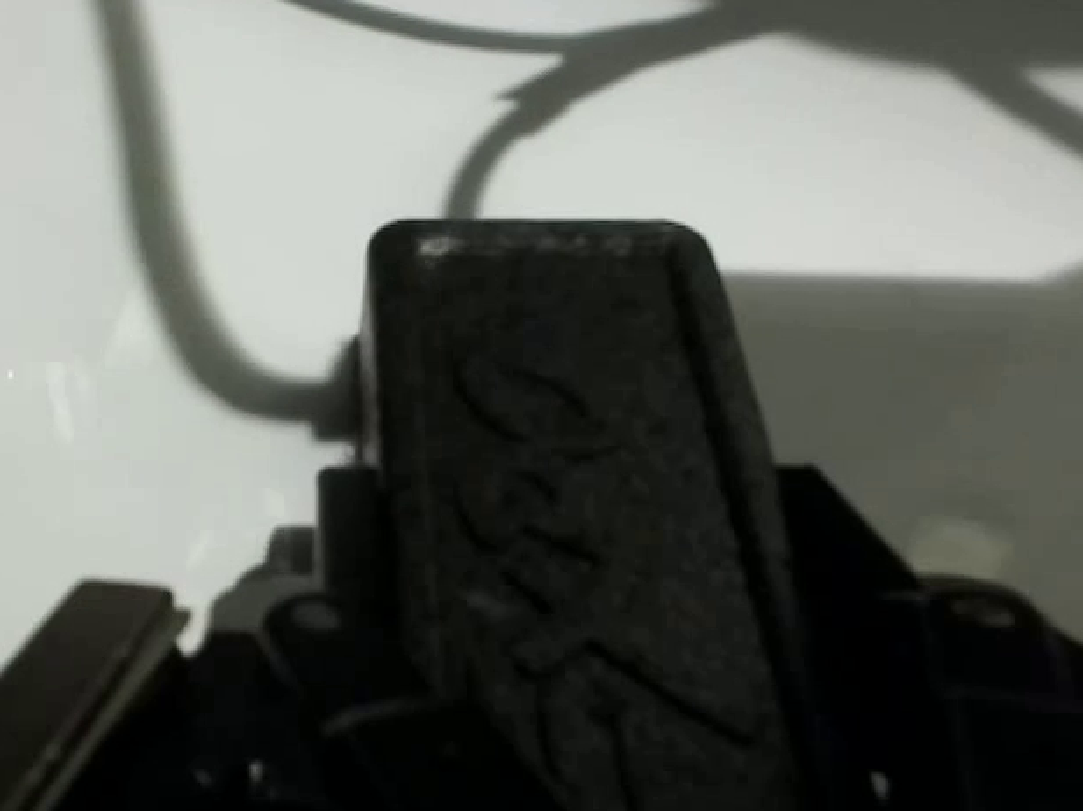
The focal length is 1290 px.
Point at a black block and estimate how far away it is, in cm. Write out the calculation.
Pixel: (566, 420)
Endpoints: (394, 583), (774, 483)
Size in the image = sqrt((774 - 394)**2 + (583 - 483)**2) = 393 px
Actual size ~ 4.6 cm
Depth = focal length * actual size / size in the image = 1290 * 4.6 / 393 = 15.1 cm
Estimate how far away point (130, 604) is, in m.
0.12
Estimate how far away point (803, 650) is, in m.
0.14
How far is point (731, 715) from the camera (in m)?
0.13
